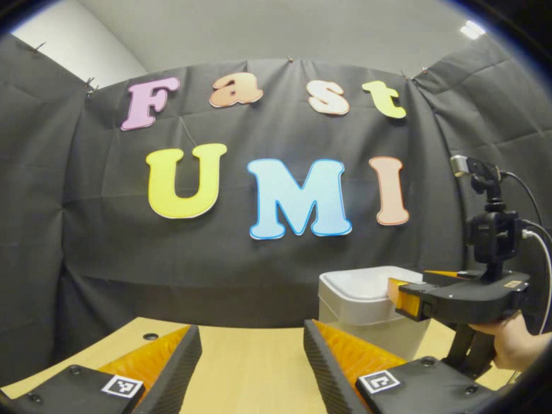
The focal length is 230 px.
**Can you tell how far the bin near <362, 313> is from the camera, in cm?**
around 31.5 centimeters

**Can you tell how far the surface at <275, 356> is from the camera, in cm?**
around 54.6 centimeters

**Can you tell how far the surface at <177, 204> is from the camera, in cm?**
around 81.5 centimeters

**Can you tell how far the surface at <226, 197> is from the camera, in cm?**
around 83.0 centimeters

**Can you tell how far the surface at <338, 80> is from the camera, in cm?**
around 98.7 centimeters

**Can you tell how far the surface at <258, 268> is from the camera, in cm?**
around 78.7 centimeters

